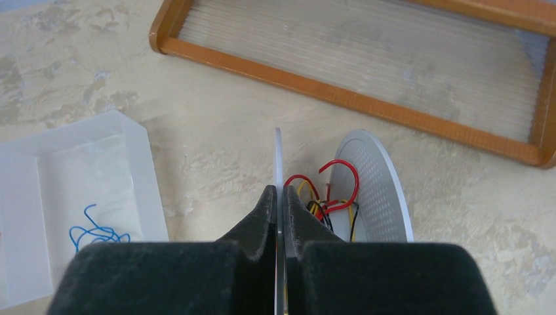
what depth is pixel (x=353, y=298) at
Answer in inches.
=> 1.2 inches
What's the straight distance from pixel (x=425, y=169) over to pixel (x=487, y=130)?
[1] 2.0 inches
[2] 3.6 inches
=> [2] 3.6 inches
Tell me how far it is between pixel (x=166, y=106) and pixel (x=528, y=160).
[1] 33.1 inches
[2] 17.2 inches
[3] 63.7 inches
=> [2] 17.2 inches
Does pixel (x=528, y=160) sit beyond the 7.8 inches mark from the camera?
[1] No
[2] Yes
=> [2] Yes
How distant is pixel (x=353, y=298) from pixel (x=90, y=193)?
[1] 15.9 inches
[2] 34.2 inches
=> [1] 15.9 inches
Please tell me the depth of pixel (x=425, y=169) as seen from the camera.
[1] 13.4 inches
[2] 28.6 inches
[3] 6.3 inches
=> [1] 13.4 inches
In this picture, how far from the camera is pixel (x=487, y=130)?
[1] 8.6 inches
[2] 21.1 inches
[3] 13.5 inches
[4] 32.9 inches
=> [3] 13.5 inches
